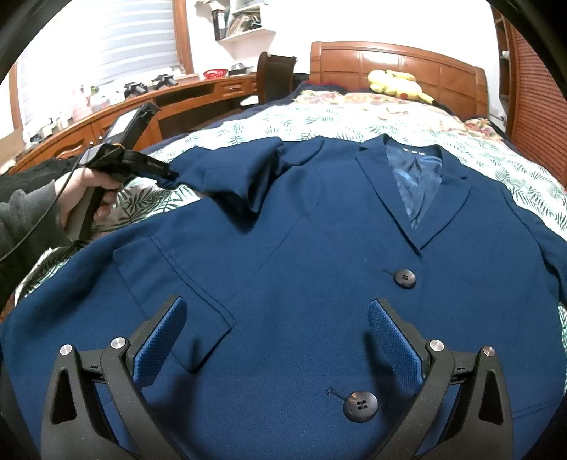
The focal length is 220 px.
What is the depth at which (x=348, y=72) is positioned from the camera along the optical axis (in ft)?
4.128

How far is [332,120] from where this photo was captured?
0.642m

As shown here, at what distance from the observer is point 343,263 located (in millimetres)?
167

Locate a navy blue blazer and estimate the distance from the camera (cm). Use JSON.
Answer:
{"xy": [301, 255], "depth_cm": 17.7}

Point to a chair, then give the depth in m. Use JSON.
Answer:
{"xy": [275, 76], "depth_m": 1.093}

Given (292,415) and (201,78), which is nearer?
(292,415)

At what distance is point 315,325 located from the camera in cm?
12.7

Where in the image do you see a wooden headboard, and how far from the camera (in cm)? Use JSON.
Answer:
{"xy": [393, 67], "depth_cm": 106.8}

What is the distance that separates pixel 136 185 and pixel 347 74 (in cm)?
166.1

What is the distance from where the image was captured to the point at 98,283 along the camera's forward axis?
5.46 inches

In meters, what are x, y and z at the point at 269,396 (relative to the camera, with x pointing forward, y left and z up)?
(0.093, 0.004, -0.086)

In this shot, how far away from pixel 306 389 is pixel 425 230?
196 millimetres

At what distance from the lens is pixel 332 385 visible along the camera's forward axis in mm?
94

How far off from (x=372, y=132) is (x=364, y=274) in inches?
19.91

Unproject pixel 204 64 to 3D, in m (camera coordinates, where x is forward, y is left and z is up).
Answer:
(1.456, 0.662, 1.541)

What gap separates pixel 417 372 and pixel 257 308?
10.8cm

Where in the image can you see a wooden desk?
[117,113]

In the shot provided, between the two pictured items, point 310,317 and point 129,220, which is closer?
point 310,317

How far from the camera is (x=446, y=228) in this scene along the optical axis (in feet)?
0.636

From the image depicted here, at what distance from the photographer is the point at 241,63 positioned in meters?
1.659

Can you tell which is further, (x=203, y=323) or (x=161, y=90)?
(x=161, y=90)
